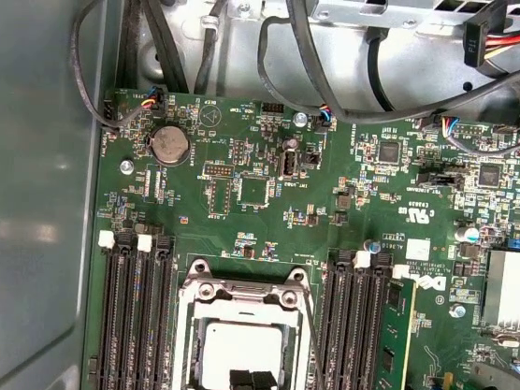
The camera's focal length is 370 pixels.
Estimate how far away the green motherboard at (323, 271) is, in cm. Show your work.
Real span ~ 22.6 cm
Endpoints: (91, 271), (487, 272)
Span in the image = sqrt((487 - 91)**2 + (272 - 271)**2) = 396 px
Distance = focal length * real span / span in the image = 370 * 22.6 / 396 = 21.1 cm
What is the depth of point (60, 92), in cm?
16.2
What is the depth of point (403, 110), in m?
0.200
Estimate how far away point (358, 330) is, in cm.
20.6
